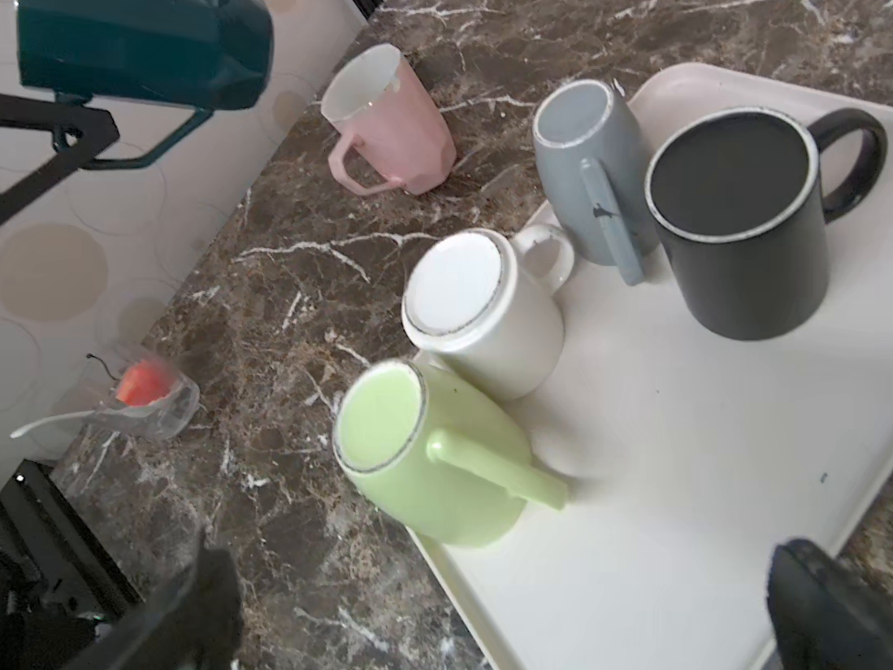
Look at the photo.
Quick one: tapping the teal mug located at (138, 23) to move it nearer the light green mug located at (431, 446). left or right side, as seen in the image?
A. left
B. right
A. left
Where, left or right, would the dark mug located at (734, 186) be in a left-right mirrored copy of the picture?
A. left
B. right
A. left
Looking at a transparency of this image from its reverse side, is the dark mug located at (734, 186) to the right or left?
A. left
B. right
A. left
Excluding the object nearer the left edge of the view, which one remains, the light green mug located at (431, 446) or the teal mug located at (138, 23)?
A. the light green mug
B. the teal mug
A. the light green mug
